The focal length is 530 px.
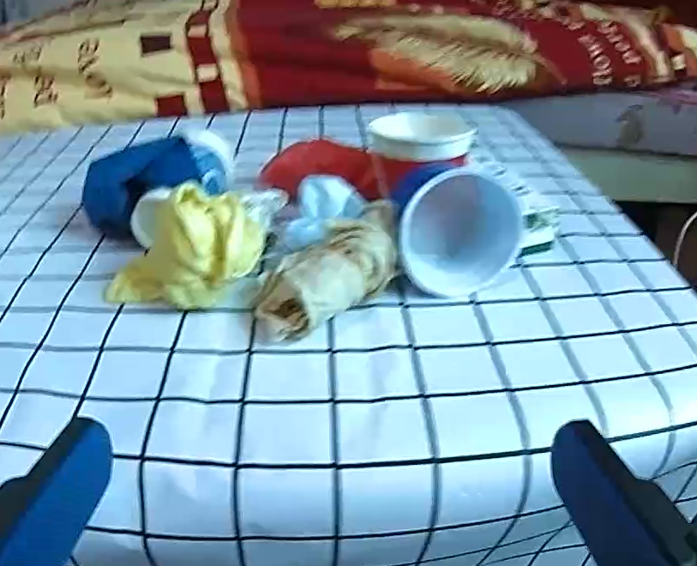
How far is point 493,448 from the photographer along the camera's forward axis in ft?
0.773

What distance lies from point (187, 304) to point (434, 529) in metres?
0.192

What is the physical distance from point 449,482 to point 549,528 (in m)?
0.088

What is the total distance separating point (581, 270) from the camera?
1.167ft

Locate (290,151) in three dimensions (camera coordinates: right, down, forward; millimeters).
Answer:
(-47, -107, 417)

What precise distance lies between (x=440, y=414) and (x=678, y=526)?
18.5 cm

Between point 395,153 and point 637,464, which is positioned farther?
point 395,153

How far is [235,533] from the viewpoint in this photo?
219 millimetres

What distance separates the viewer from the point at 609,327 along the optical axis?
0.303 meters

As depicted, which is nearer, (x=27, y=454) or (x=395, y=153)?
(x=27, y=454)

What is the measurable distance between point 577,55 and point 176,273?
2.287 ft

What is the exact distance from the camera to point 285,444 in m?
0.238

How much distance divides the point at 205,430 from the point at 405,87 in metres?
0.567

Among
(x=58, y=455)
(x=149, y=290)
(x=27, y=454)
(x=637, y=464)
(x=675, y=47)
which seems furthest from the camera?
(x=675, y=47)

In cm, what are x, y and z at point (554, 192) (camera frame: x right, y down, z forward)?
(19.3, -8.3, 45.8)

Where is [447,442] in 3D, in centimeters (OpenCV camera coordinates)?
(4.8, 7.6, 23.9)

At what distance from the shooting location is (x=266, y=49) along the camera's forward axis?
65.4 cm

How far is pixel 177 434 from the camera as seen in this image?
23.9cm

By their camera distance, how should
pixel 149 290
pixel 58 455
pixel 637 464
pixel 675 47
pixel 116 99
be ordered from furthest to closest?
pixel 675 47 > pixel 116 99 > pixel 149 290 > pixel 637 464 > pixel 58 455

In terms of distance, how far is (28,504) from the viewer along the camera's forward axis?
0.075 m

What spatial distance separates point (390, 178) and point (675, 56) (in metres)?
0.722

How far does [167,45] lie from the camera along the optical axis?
0.637 meters

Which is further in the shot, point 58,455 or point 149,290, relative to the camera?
point 149,290
